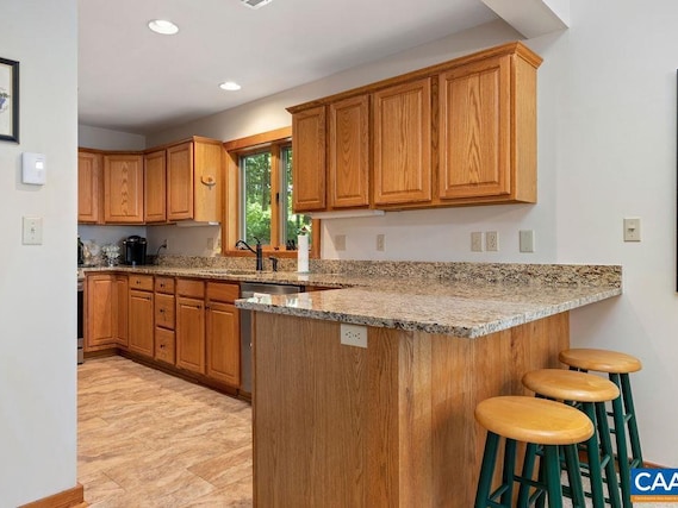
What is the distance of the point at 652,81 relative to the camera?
7.44 ft

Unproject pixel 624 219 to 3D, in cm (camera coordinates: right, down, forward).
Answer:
(140, -17, 236)

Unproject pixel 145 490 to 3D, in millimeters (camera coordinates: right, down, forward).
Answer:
(-882, 1083, 2160)

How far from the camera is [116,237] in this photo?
5474mm

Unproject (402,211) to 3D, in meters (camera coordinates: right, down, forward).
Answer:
(0.42, -0.29, 3.21)

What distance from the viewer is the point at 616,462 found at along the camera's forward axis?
2345 mm

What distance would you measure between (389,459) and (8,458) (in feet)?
4.91

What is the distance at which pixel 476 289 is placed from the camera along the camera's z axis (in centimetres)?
235

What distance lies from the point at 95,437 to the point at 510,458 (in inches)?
92.9

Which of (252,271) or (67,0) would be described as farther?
(252,271)

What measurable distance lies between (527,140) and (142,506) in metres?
2.55

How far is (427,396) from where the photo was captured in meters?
1.51

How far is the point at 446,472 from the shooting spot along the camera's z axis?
1606mm

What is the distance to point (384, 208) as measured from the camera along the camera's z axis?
3.04 meters

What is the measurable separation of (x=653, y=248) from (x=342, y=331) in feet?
5.48

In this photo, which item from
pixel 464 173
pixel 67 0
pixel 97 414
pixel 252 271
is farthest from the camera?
pixel 252 271

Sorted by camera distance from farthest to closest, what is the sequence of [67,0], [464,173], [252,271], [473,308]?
[252,271] > [464,173] > [67,0] > [473,308]

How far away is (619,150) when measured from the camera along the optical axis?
2379 millimetres

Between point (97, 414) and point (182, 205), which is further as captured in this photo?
point (182, 205)

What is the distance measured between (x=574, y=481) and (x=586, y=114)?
1.81 meters

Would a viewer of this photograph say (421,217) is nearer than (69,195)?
No

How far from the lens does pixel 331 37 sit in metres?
3.00

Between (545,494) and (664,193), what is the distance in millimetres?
1462
